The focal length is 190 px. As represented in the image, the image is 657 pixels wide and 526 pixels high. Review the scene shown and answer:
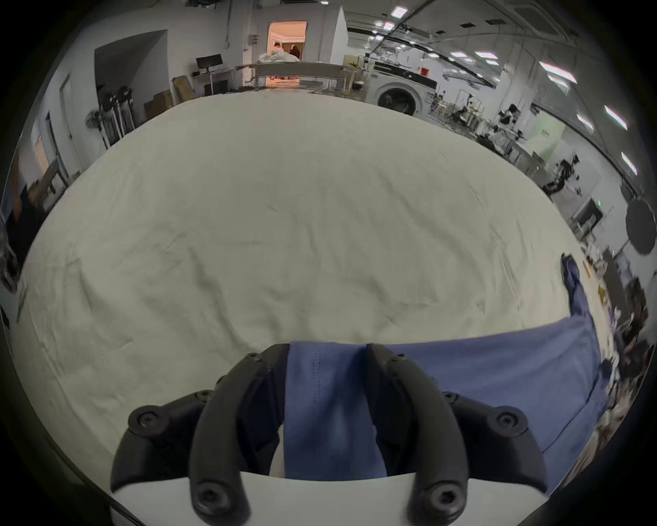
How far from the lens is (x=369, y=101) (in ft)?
4.202

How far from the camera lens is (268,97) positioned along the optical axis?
44.7 cm

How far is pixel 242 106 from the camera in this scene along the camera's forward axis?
1.236 feet

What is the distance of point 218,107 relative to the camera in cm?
36.6

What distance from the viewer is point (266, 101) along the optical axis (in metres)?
0.411

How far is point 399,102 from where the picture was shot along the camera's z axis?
1.294m
